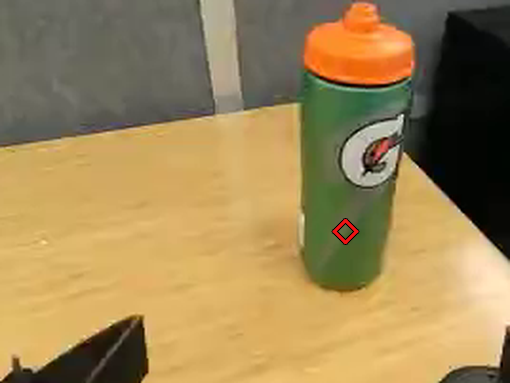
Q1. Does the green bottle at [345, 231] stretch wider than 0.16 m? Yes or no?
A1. No

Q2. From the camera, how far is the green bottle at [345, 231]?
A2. 0.355 m

